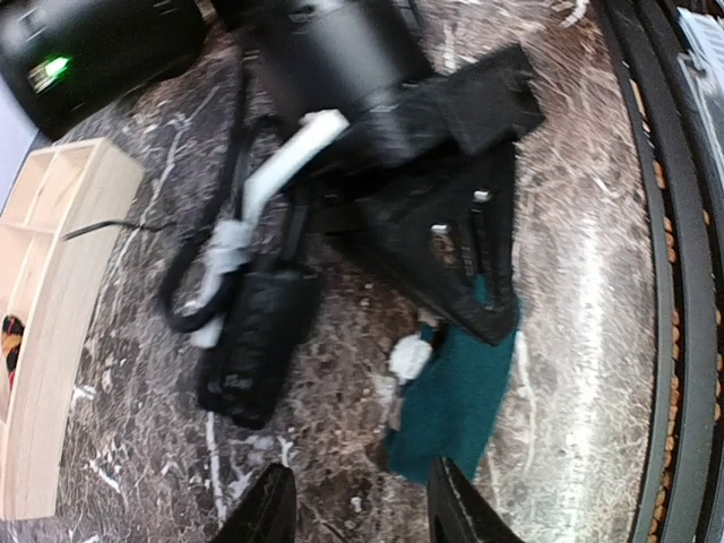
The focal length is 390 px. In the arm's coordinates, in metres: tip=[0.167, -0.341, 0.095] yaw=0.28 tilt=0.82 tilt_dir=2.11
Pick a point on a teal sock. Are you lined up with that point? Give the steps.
Teal sock: pixel (450, 404)
Spot straight below the gripper: (407, 448)
Error right in the image ≈ 0.020 m
Error up in the image ≈ 0.019 m
Image right, in the arm's axes = (cos(yaw), sin(yaw)) = (cos(0.28), sin(0.28)) = (0.961, 0.276)
Image up, in the arm's axes = (-sin(yaw), cos(yaw)) = (-0.276, 0.961)
Move = error right × image right + error up × image up = 0.020 × (0.961, 0.276) + 0.019 × (-0.276, 0.961) = (0.014, 0.024) m
Goal = tip + move = (0.167, -0.341) + (0.014, 0.024) = (0.181, -0.317) m
Length of the move = √(0.014² + 0.024²) = 0.028 m
Lined up (within 0.02 m)? 0.028 ≥ 0.02, so no
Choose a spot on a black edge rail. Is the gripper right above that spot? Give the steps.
Black edge rail: pixel (668, 132)
Spot straight below the gripper: (407, 448)
Error right in the image ≈ 0.179 m
Error up in the image ≈ 0.155 m
Image right, in the arm's axes = (cos(yaw), sin(yaw)) = (cos(0.28), sin(0.28)) = (0.961, 0.276)
Image up, in the arm's axes = (-sin(yaw), cos(yaw)) = (-0.276, 0.961)
Move = error right × image right + error up × image up = 0.179 × (0.961, 0.276) + 0.155 × (-0.276, 0.961) = (0.129, 0.198) m
Goal = tip + move = (0.167, -0.341) + (0.129, 0.198) = (0.296, -0.143) m
Length of the move = √(0.129² + 0.198²) = 0.236 m
Lined up (within 0.02 m)? 0.236 ≥ 0.02, so no
